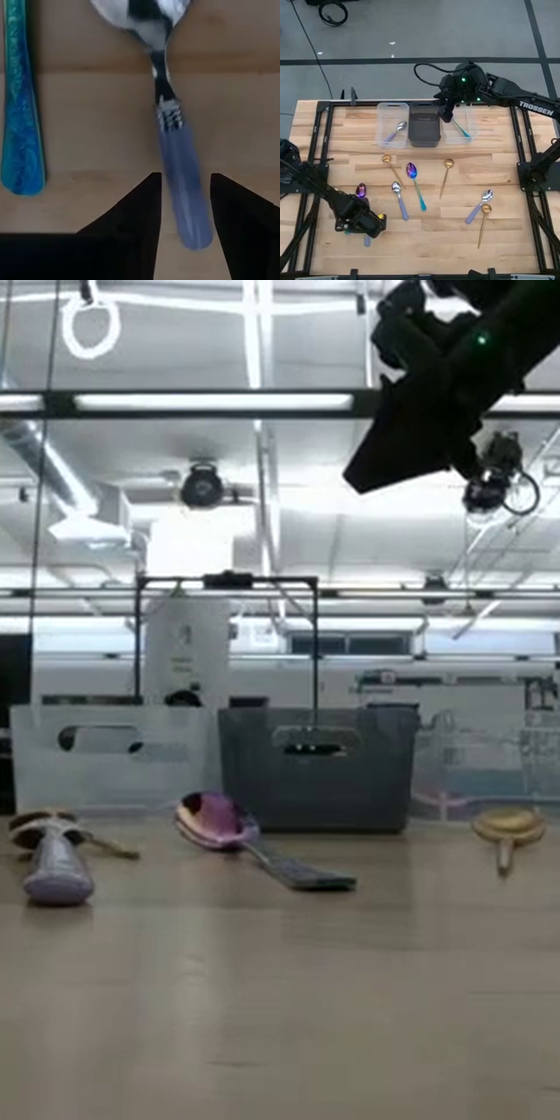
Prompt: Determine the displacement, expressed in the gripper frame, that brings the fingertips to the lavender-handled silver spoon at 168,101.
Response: 0.9 centimeters to the left; 3.7 centimeters up; 0.2 centimeters forward

